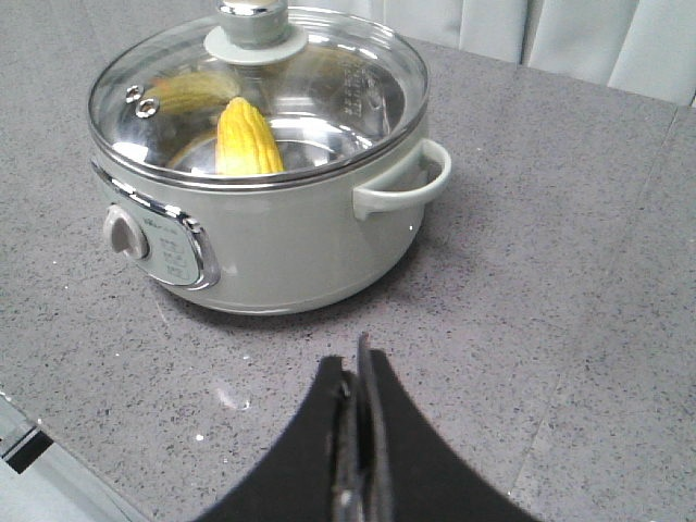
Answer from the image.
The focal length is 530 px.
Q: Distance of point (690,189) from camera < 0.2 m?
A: no
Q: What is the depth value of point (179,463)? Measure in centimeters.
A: 33.0
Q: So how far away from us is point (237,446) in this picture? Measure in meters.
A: 0.337
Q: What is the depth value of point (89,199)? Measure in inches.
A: 20.2
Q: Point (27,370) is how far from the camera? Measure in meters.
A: 0.380
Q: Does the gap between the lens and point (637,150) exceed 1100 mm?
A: no
